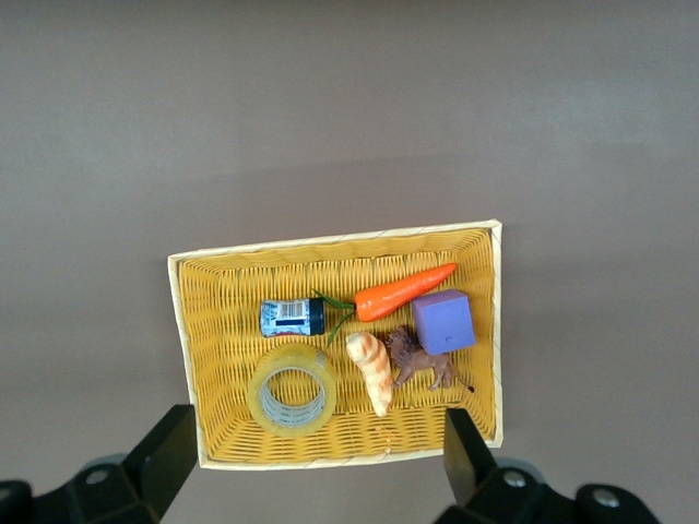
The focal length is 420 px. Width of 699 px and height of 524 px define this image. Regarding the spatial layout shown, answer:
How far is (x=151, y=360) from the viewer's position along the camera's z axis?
1.858ft

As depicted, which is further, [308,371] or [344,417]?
[344,417]

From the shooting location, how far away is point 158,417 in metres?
0.580

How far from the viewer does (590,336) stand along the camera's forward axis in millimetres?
575

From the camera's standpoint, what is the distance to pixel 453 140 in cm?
53.0

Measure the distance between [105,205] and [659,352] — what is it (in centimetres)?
76.5

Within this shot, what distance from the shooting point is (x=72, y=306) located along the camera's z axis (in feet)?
1.802

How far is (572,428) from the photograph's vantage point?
0.596 metres

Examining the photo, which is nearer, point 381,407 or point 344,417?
point 381,407

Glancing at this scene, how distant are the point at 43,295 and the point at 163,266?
16.2 centimetres

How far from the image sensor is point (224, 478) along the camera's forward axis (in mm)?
595

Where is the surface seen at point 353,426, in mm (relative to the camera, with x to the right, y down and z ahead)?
(2, 221, 572)

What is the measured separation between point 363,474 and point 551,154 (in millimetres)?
506

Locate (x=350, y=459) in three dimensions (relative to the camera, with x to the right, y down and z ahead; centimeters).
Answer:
(-0.3, 24.4, 52.5)

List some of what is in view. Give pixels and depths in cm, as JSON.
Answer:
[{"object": "yellow basket", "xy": [327, 243], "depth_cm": 47.2}, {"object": "tape", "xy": [292, 399], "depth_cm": 58.1}]

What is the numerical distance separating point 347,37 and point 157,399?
0.532 metres

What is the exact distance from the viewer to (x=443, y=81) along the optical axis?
519mm
